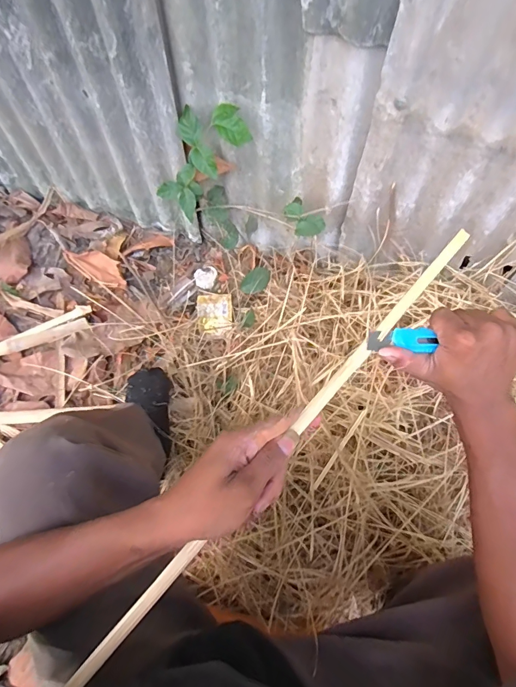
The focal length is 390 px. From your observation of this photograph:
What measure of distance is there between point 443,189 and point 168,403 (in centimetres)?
66.0

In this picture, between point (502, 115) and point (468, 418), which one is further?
point (502, 115)

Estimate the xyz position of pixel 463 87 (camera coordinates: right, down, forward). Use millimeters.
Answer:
(295, -364, 567)

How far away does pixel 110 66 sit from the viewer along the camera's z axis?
72.7 centimetres

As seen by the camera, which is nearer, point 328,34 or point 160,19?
point 328,34

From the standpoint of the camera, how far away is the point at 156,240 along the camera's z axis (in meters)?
1.028

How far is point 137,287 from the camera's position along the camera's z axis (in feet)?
3.181

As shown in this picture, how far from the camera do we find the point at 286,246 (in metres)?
0.986

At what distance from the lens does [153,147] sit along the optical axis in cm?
84.6

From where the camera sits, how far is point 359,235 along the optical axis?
850 mm

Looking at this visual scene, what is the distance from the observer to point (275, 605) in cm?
57.3

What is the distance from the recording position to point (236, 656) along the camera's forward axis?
45.0 centimetres

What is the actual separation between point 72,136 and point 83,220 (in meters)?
0.223

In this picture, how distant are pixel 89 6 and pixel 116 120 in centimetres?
17.9

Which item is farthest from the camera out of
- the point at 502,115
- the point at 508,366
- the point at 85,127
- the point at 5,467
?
the point at 85,127

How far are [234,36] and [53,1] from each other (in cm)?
30.2

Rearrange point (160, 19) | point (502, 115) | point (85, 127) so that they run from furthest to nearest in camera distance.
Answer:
point (85, 127) > point (160, 19) > point (502, 115)

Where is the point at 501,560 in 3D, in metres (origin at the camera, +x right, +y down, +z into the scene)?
(0.203, 0.182, 0.307)

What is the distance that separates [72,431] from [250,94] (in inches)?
25.60

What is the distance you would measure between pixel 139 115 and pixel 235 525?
2.611 feet

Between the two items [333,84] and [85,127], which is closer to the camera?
[333,84]

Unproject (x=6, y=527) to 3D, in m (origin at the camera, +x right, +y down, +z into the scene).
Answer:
(-0.235, 0.174, 0.367)

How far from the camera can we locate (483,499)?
1.082ft
